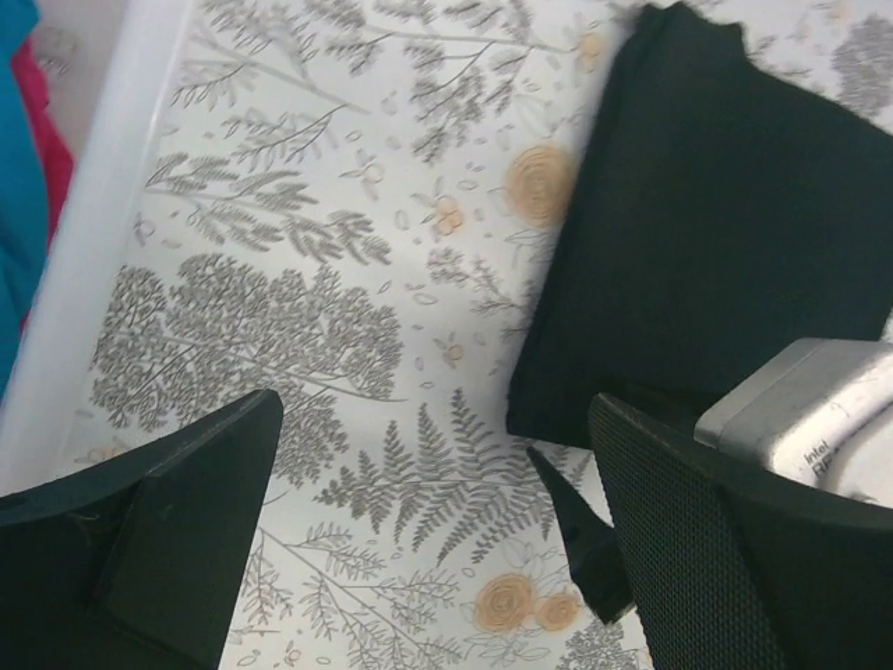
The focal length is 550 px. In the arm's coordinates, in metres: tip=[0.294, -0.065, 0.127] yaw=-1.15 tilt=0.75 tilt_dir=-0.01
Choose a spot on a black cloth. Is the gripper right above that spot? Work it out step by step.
Black cloth: at (727, 236)
Spot straight below the gripper: (344, 332)
Gap right in the image ≈ 0.217 m
Gap up in the image ≈ 0.043 m
Image right, in the arm's axes = (cos(yaw), sin(yaw)) = (cos(-1.15), sin(-1.15)) = (0.408, -0.913)
Image up, in the arm's axes = (-sin(yaw), cos(yaw)) = (0.913, 0.408)
Move = gap right * image right + gap up * image up = 0.217 * (0.408, -0.913) + 0.043 * (0.913, 0.408) = (0.128, -0.181) m
Target = tip + move = (0.294, -0.065) + (0.128, -0.181) = (0.422, -0.246) m
Distance to move = sqrt(0.128^2 + (-0.181)^2) = 0.222 m
Lined up (within 0.02 m)? 0.222 >= 0.02, so no
